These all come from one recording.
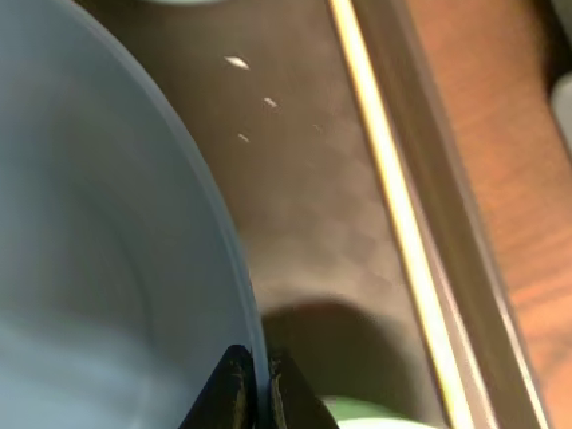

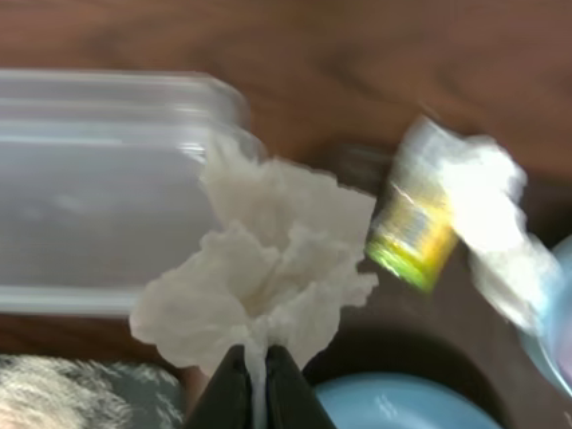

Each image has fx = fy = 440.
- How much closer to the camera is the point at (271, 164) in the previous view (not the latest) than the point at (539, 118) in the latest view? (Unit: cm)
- 19.8 cm.
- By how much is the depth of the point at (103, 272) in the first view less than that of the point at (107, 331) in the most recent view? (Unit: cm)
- 18.7 cm.
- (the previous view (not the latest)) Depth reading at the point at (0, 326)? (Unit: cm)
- 13.2 cm.
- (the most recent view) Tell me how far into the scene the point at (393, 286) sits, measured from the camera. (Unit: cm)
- 33.5 cm.
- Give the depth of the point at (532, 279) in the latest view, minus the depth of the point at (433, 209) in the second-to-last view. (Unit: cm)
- 11.3 cm.
